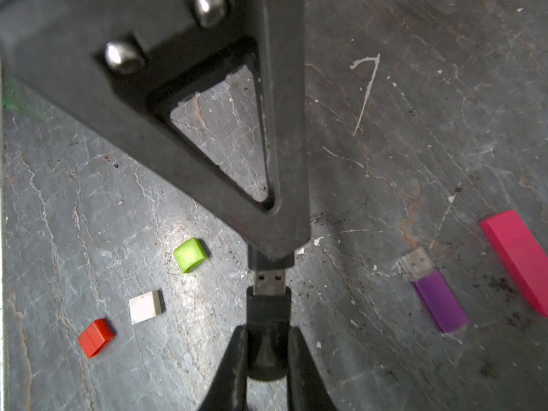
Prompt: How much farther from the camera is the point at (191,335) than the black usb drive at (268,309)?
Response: About 68 mm

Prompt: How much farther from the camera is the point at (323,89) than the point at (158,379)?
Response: About 34 mm

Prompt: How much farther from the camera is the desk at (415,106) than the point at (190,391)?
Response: About 27 mm

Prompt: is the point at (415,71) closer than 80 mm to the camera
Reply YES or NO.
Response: NO

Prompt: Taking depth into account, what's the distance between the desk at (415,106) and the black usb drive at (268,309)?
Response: About 175 mm

